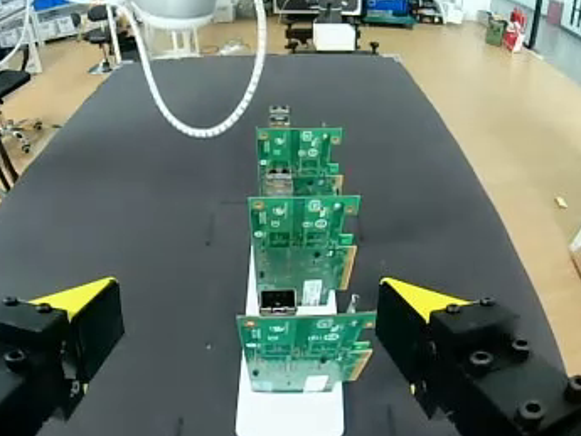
Of point 243,265 and the boards at pixel 303,273, the one farther from the camera is point 243,265.
Point 197,170 lies at a distance from the boards at pixel 303,273 of about 26.2 cm.
The distance from point 243,265 to point 61,308 is 27.9 cm.
From the viewpoint of this photo, point 140,261 is 34.7 cm away.
